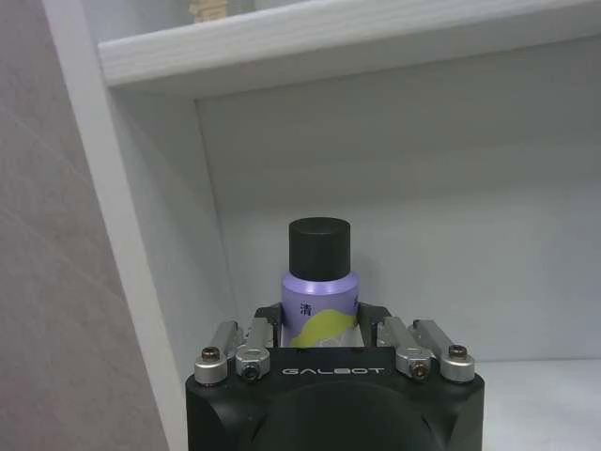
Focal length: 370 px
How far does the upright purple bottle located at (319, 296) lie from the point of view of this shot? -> 7.5 inches
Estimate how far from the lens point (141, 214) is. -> 6.7 inches
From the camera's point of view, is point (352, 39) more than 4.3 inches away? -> Yes
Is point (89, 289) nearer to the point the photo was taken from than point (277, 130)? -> No
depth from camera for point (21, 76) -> 10.6 inches
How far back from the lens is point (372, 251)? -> 9.9 inches
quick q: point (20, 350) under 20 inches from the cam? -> Yes
